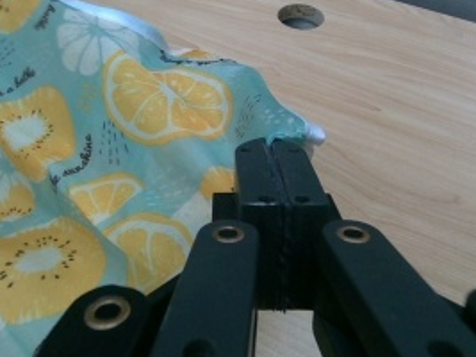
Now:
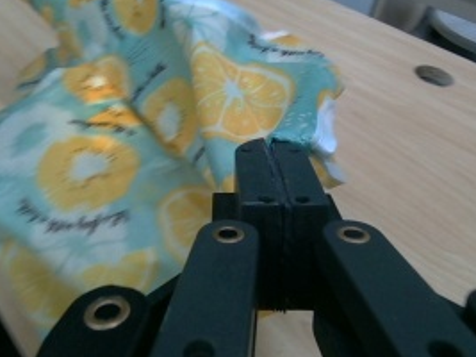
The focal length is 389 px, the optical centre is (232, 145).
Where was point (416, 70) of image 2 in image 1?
[279, 13]
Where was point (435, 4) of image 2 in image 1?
out of view
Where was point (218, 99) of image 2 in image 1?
moved
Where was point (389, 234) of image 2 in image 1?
hidden
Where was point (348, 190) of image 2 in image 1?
[190, 210]
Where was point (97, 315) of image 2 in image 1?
on the gripper
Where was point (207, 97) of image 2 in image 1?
moved
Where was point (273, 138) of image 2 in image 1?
moved
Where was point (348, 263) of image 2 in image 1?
on the gripper
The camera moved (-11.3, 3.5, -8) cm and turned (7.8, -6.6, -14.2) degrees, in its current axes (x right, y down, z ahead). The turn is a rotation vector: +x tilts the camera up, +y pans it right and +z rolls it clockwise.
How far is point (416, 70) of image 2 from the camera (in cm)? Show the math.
Match in image 1: (279, 13)
Lens distortion: small
Corrected for the turn = (279, 13) rotated by (-7.8, 6.6, 14.2) degrees = (347, 88)
Parallax in x = 347 - 416 = -69 px
Pixels from centre = 347 - 232 = 115 px
Depth = (focal length * move right - pixels from centre * move ahead) / parallax = (389 * (-11.3) - 115 * (-8)) / (-69) = (-4395.7 - (-920)) / (-69) = -3475.7 / (-69) = 50.4 cm
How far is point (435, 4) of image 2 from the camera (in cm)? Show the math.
Match in image 1: out of view, so can't triangulate
Depth ~ 144.7 cm
